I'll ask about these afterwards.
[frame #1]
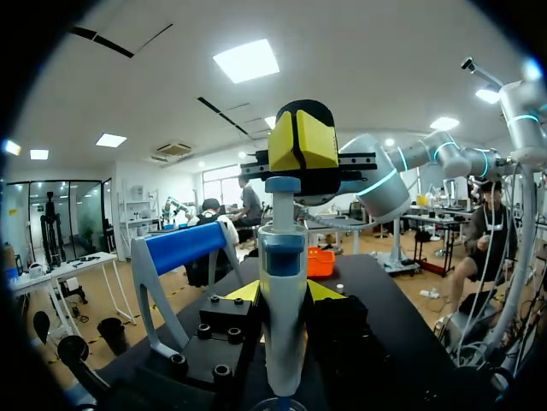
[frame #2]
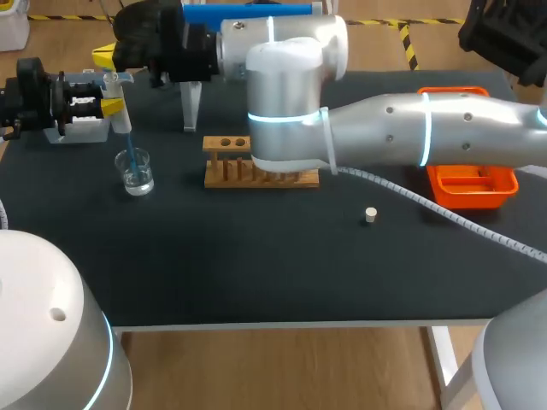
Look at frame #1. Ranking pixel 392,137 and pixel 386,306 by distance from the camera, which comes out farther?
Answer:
Pixel 392,137
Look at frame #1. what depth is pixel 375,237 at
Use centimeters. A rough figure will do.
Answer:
About 431 centimeters
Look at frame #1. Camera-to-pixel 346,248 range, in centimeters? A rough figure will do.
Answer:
About 361 centimeters
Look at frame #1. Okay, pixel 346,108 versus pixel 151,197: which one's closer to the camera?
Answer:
Pixel 346,108
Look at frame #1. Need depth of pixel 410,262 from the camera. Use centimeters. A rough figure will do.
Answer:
About 204 centimeters
